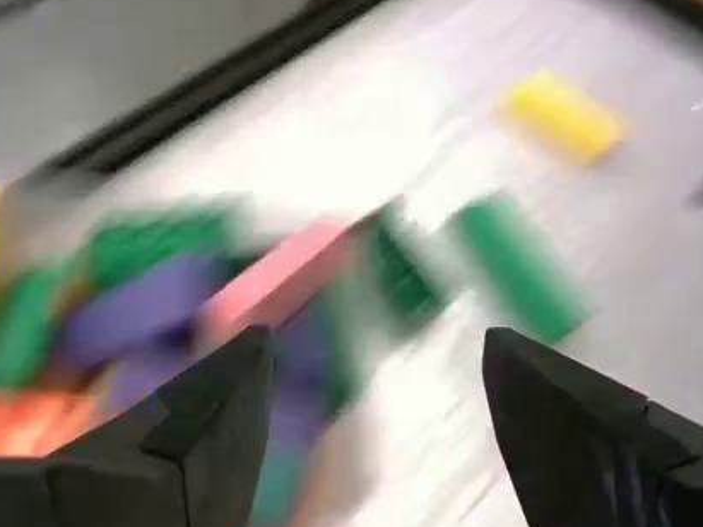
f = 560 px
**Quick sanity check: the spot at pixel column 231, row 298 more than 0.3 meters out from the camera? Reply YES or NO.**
NO

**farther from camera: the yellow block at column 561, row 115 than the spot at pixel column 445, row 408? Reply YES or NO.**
YES

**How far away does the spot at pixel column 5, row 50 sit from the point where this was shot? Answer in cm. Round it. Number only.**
141

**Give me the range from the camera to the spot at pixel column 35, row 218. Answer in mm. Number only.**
278

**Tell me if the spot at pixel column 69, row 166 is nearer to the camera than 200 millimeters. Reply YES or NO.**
NO

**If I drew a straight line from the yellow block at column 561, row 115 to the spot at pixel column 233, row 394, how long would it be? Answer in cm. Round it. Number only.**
38

